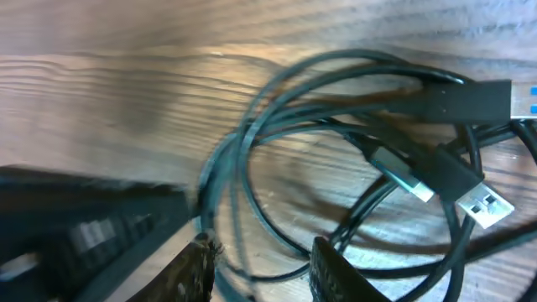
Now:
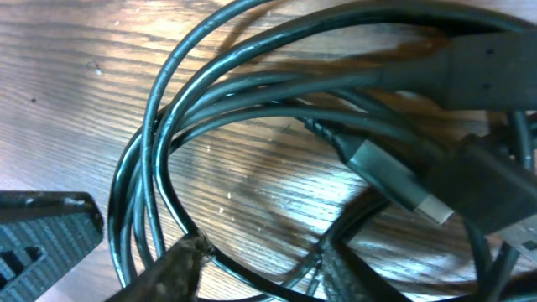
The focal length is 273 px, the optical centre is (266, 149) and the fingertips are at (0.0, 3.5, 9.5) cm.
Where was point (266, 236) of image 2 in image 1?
[303, 218]
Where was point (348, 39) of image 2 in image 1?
[358, 85]
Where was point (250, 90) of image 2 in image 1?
[304, 113]
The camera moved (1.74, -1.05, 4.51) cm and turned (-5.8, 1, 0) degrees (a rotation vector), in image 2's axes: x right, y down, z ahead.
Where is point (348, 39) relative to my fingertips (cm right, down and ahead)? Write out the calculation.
Match in image 1: (358, 85)
Lens distortion: small
With the camera's turn undone = (358, 85) rotated by (5.8, -1, 0) degrees = (355, 56)
Shift in y = 56 - 39 = 17 px
Pixels from centre = 56 - 149 = -93 px
Depth = (focal length × move down - pixels from centre × move ahead) / shift = (273 × (-1.05) - (-93) × 4.51) / 17 = (-286.65 - (-419.43)) / 17 = 132.78 / 17 = 7.8 cm
Right of the camera = (x - centre x) × depth / focal length = (348 - 266) × 7.8 / 273 = 2.3 cm
Down from the camera = (y - centre y) × depth / focal length = (39 - 149) × 7.8 / 273 = -3.1 cm
Offset = (right, down, depth) - fingertips = (2.3, -3.1, 7.8) - (0.0, 3.5, 9.5) = (2.3, -6.6, -1.7) cm
Between the fingers? no
